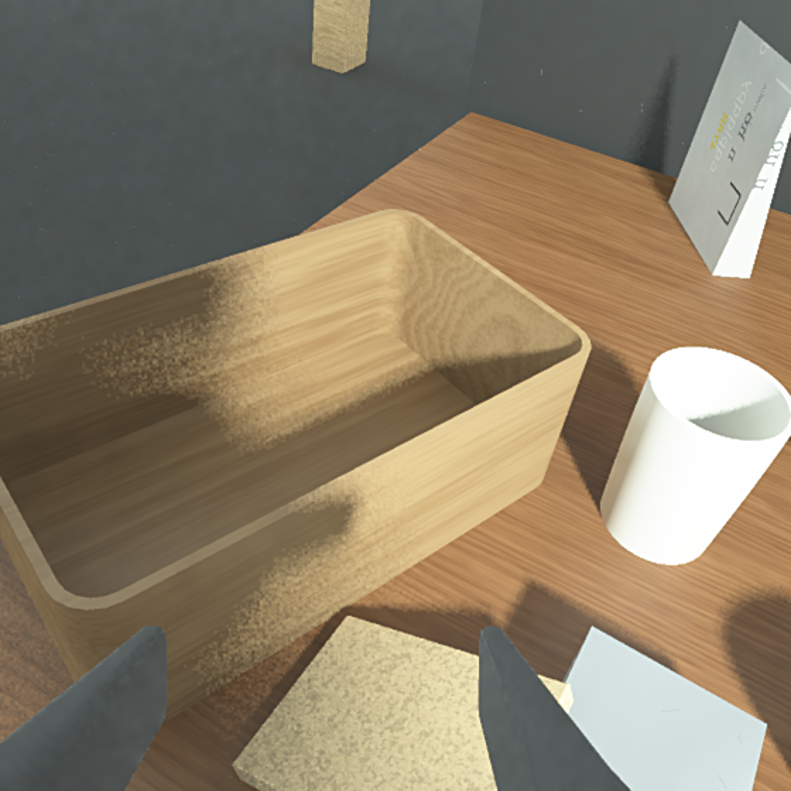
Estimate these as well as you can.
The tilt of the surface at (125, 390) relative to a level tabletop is 90°.
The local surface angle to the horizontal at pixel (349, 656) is 25°.
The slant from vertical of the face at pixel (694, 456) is 1°.
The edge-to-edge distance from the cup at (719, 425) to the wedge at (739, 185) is 19.6 centimeters.
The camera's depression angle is 42°.
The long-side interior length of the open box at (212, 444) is 20.0 centimeters.
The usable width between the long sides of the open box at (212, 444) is 11.7 centimeters.
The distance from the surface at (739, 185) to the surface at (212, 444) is 34.8 centimeters.
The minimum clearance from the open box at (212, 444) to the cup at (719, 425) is 2.3 centimeters.
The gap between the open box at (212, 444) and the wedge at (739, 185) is 21.5 centimeters.
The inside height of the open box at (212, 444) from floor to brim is 7.1 centimeters.
